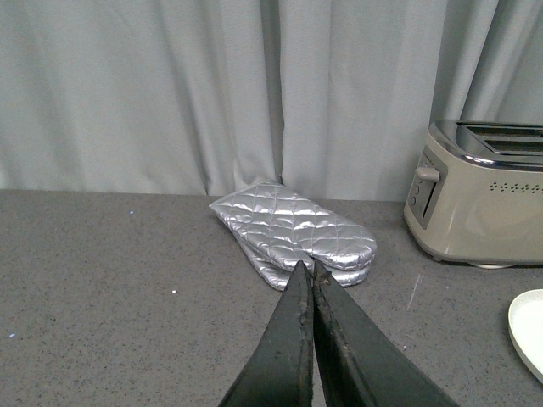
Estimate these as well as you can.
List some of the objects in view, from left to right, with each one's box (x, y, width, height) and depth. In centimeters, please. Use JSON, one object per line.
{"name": "white curtain", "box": [0, 0, 543, 201], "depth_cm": 58.3}
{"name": "silver quilted oven mitt", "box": [210, 181, 167, 110], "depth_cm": 54.7}
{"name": "beige toaster", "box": [404, 120, 139, 148], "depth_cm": 45.6}
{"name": "white plate", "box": [508, 289, 35, 93], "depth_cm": 43.8}

